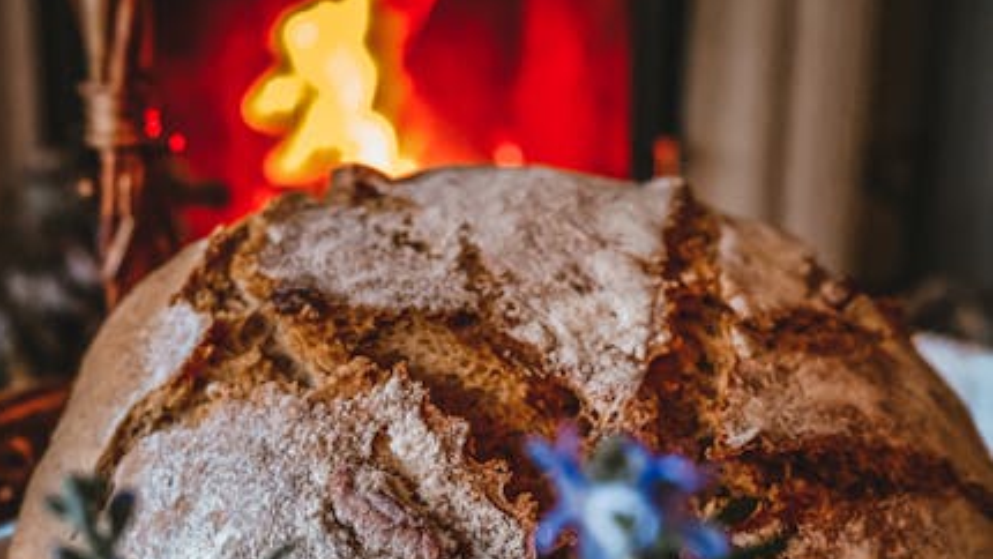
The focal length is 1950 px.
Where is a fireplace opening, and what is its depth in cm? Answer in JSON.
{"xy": [391, 5], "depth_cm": 206.1}
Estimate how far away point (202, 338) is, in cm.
103.7
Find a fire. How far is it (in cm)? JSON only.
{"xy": [329, 88], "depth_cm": 203.8}
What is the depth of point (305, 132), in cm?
202.9
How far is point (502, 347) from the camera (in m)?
1.027
